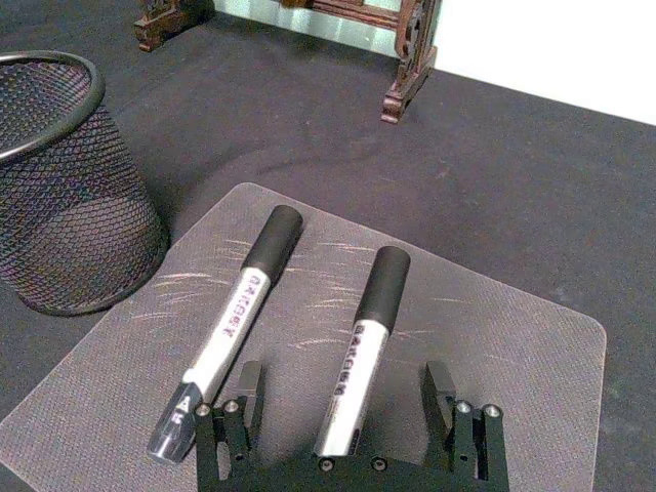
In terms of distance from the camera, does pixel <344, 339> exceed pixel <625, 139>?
No.
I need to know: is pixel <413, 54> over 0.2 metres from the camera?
Yes.
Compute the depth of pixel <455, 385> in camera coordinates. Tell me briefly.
Pixel <455, 385> has a depth from the camera of 0.184 metres.
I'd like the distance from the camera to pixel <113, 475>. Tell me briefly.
Pixel <113, 475> lies at roughly 0.161 metres from the camera.
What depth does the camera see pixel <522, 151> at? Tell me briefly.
The depth of pixel <522, 151> is 0.293 metres.
